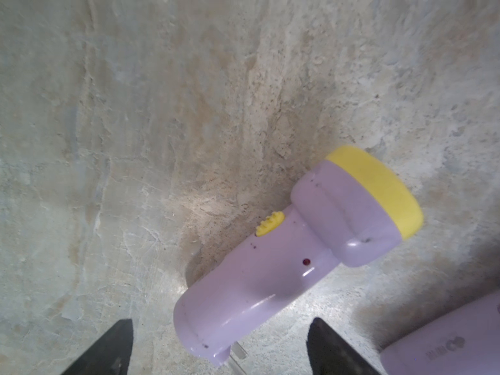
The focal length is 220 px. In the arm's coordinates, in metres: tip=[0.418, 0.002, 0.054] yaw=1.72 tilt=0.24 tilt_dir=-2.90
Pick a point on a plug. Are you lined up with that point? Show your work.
Plug: pixel (238, 350)
Where the gripper would land: (221, 310)
Gap right in the image ~ 0.012 m
Gap up in the image ~ -0.056 m
Image right, in the arm's axes = (cos(yaw), sin(yaw)) = (cos(1.72), sin(1.72)) = (-0.149, 0.989)
Image up, in the arm's axes = (-sin(yaw), cos(yaw)) = (-0.989, -0.149)
Move = gap right * image right + gap up * image up = 0.012 * (-0.149, 0.989) + (-0.056) * (-0.989, -0.149) = (0.054, 0.020) m
Goal = tip + move = (0.418, 0.002) + (0.054, 0.020) = (0.472, 0.022) m
Length of the move = sqrt(0.054**2 + 0.020**2) = 0.058 m
Lined up (within 0.02 m)? 0.058 >= 0.02, so no
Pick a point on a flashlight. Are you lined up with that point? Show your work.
Flashlight: pixel (288, 261)
Where the gripper would land: (221, 310)
Gap right in the image ~ 0.030 m
Gap up in the image ~ 0.026 m
Image right, in the arm's axes = (cos(yaw), sin(yaw)) = (cos(1.72), sin(1.72)) = (-0.149, 0.989)
Image up, in the arm's axes = (-sin(yaw), cos(yaw)) = (-0.989, -0.149)
Move = gap right * image right + gap up * image up = 0.030 * (-0.149, 0.989) + 0.026 * (-0.989, -0.149) = (-0.030, 0.026) m
Goal = tip + move = (0.418, 0.002) + (-0.030, 0.026) = (0.388, 0.028) m
Length of the move = sqrt((-0.030)**2 + 0.026**2) = 0.040 m
Lined up (within 0.02 m)? 0.040 >= 0.02, so no
